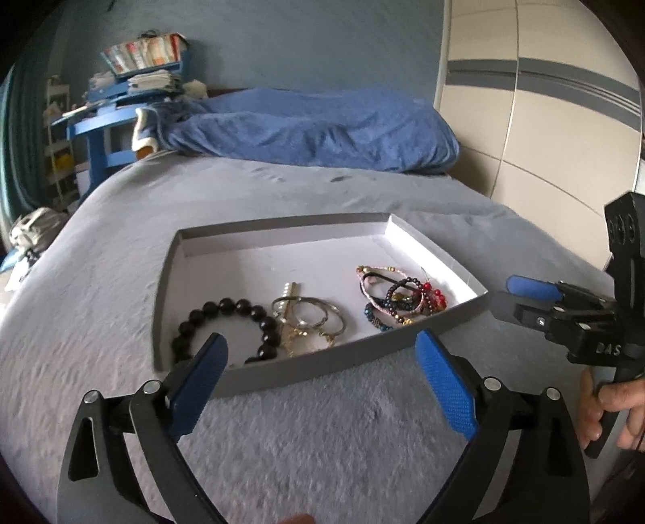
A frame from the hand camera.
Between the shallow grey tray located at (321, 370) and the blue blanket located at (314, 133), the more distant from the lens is the blue blanket.
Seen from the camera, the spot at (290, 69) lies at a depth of 1.272 metres.
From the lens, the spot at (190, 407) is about 0.067 metres away.
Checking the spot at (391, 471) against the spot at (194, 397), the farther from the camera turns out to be the spot at (391, 471).
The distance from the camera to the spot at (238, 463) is 0.102 metres.
